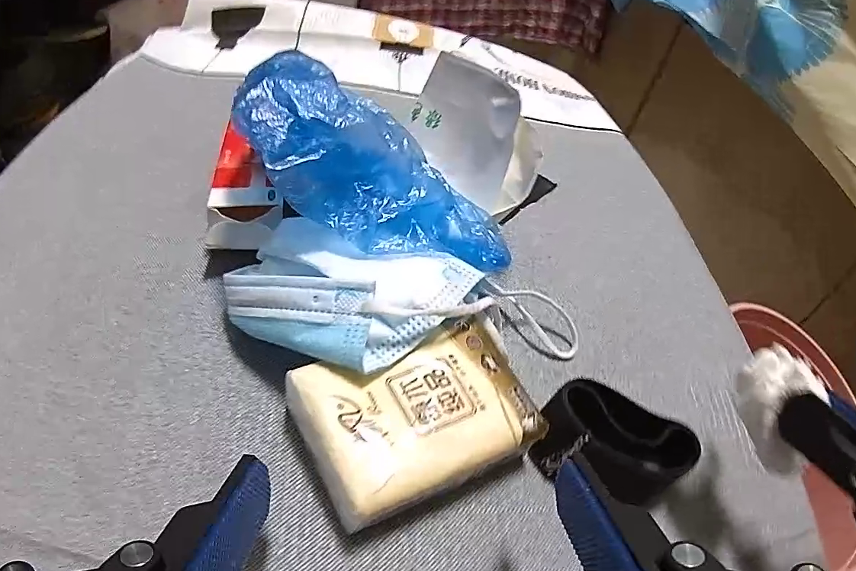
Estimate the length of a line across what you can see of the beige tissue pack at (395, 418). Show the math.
Real size ≈ 7.2 cm
Edges: (311, 457), (509, 368)
Size in the image = √((509 − 311)² + (457 − 368)²) = 217 px
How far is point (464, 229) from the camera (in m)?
0.184
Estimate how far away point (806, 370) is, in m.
0.120
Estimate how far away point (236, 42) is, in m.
0.348
